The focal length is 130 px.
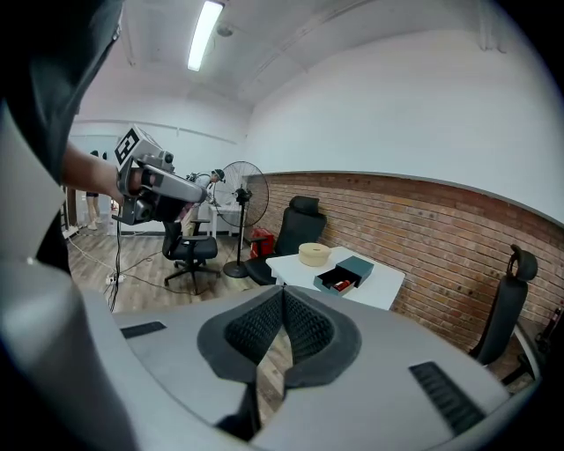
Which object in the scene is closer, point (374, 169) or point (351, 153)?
point (374, 169)

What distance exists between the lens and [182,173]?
2.243 meters

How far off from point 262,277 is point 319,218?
786 millimetres

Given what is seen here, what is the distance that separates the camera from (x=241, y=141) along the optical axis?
2786 millimetres

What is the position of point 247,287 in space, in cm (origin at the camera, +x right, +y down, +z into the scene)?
(-43.7, 80.0, 151.5)

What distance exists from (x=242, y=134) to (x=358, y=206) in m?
3.031

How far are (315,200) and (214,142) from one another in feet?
8.622

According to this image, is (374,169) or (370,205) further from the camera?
(370,205)

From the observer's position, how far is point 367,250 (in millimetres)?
1035

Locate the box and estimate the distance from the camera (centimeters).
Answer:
[350,269], 62.3 centimeters

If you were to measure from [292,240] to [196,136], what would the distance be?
285.3 cm

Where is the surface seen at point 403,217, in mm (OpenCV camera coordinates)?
(927, -42, 823)

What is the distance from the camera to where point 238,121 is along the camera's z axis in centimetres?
262.1

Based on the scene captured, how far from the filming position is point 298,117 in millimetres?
1522

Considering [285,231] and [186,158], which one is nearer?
[285,231]

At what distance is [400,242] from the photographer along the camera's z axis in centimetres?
83.2

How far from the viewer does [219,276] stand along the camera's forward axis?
5.331 feet

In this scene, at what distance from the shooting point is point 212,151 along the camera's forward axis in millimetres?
2490
